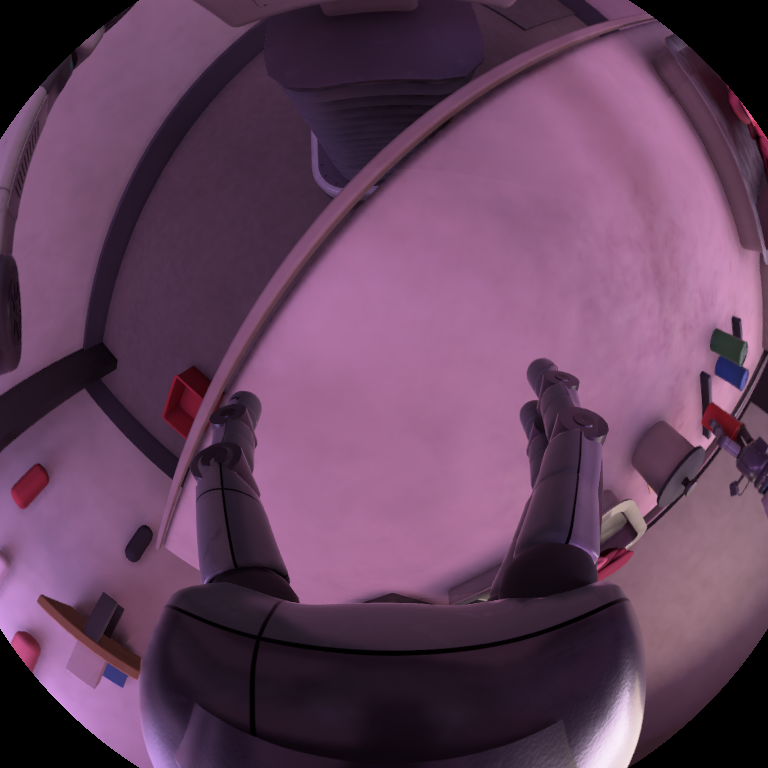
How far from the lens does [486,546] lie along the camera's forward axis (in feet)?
1.59

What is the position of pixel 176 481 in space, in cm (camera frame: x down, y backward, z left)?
(19.1, -40.7, 40.7)

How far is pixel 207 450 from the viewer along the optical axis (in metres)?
0.08

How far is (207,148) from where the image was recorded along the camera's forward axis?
77.7 centimetres

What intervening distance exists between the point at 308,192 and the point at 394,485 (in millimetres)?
1130

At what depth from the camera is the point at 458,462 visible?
0.38m

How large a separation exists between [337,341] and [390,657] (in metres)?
0.31

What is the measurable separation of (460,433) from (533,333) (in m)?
0.17

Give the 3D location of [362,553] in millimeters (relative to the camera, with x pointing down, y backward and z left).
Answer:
(354, -497, 45)

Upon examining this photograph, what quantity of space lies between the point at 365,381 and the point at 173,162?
1.63 m

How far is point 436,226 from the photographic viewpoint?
0.26m

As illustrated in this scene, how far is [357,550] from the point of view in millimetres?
493

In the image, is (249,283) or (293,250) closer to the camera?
(293,250)

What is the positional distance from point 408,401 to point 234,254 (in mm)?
1157

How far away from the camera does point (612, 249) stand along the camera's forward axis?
244 mm

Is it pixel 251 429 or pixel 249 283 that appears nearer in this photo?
pixel 251 429

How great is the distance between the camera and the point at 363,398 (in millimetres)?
344

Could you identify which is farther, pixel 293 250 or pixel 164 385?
pixel 164 385

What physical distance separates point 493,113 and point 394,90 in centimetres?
15.8

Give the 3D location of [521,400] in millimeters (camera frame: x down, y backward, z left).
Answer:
(22, -339, -186)

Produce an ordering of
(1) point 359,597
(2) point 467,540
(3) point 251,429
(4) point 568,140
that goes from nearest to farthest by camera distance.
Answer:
1. (3) point 251,429
2. (4) point 568,140
3. (2) point 467,540
4. (1) point 359,597

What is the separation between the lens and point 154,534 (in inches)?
41.86

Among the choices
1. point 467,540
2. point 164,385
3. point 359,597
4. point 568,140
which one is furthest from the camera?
point 164,385
